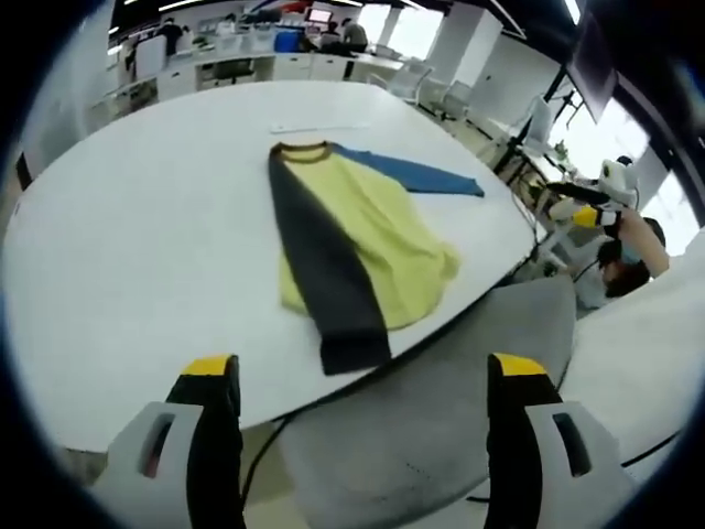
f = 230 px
viewer distance to the long-sleeved shirt at (358, 226) (cm) ... 37.3
distance from camera to the thin strip at (314, 127) (cm) ... 57.4
lens-to-pixel (394, 71) distance (cm) ... 235.2
pixel (348, 326) camera depth (cm) ... 26.8
camera-to-pixel (404, 427) distance (cm) ... 23.1
pixel (208, 129) depth (cm) ... 46.9
pixel (382, 440) camera range (cm) ... 21.5
the thin strip at (314, 127) to the long-sleeved shirt at (358, 226) straight line (cm) ... 39.9
